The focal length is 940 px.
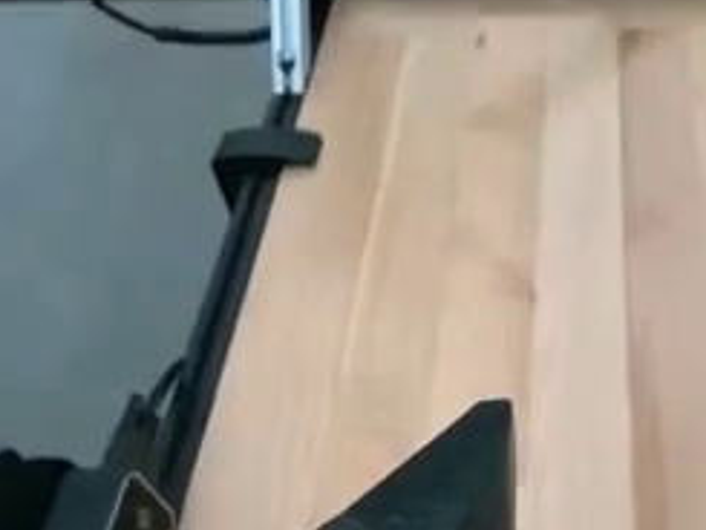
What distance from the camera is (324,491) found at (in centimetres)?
42.4

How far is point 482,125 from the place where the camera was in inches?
22.32

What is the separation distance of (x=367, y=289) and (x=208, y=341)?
0.08 m

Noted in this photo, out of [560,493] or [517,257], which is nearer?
[560,493]

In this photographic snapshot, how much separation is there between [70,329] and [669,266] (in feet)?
4.51

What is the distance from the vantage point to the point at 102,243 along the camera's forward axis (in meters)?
1.82

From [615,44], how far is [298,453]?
34.2cm

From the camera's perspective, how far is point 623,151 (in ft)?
1.74

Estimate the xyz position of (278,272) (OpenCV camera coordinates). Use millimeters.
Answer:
(-36, 4, 516)

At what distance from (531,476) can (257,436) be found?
128mm

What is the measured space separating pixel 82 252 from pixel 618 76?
1389mm

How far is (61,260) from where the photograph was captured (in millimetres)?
1802

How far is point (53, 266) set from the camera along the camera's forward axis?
1.80 m

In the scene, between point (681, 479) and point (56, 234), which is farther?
point (56, 234)

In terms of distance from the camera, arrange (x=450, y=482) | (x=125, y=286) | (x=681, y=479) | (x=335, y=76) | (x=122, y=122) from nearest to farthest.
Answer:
(x=450, y=482), (x=681, y=479), (x=335, y=76), (x=125, y=286), (x=122, y=122)

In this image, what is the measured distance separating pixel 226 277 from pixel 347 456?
13.4cm

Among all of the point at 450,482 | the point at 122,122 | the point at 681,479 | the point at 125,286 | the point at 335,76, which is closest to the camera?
the point at 450,482

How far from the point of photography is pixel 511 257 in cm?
49.2

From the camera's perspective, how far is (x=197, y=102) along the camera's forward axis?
2.05 meters

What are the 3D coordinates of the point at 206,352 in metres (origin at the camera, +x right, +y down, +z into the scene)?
(-0.069, 0.044, 0.490)

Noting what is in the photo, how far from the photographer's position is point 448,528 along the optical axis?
72 mm

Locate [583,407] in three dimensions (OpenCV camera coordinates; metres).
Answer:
(0.107, 0.067, 0.424)

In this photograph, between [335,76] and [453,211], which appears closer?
[453,211]
